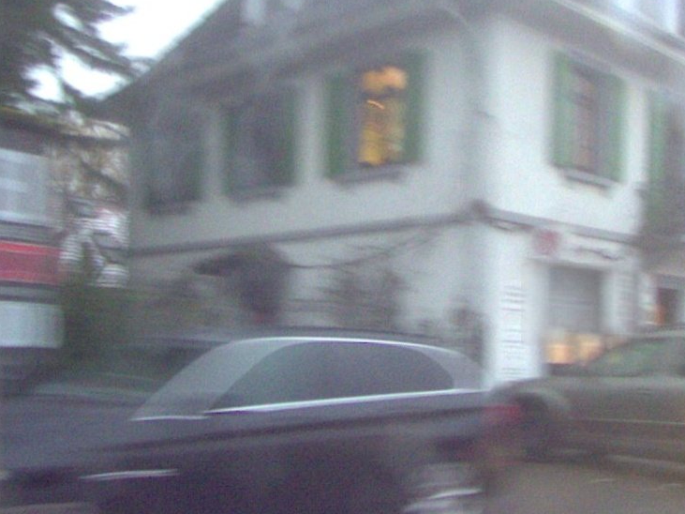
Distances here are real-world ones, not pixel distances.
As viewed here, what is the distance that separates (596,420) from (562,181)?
539cm

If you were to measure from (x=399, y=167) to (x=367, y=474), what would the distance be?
9.36 meters

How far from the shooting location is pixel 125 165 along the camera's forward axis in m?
20.9

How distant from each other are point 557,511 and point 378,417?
2.54 meters

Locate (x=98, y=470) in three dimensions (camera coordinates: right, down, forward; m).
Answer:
(-1.24, 1.04, 4.60)

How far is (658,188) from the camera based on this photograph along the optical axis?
55.6 ft

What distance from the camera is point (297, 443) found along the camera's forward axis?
554 centimetres

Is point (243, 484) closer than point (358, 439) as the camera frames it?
Yes

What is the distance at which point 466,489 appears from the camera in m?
6.51

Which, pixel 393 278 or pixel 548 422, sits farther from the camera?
pixel 393 278

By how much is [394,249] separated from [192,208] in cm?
583

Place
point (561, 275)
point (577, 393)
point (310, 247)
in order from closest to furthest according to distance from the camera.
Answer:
point (577, 393)
point (561, 275)
point (310, 247)

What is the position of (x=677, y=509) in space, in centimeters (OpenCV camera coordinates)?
(285, 207, 788)

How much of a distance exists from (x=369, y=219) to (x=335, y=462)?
9.93 metres

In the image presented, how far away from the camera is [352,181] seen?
15.7 meters

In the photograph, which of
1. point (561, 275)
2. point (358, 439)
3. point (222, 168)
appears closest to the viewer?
point (358, 439)

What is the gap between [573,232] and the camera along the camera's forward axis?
15.0 m

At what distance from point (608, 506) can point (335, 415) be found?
344 centimetres

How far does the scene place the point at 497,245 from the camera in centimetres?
1361

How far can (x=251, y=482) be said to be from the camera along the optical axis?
526cm

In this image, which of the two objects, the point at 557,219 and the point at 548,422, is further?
the point at 557,219

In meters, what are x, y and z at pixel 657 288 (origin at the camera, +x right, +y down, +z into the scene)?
(5.59, 0.57, 16.90)

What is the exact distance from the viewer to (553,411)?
35.5ft
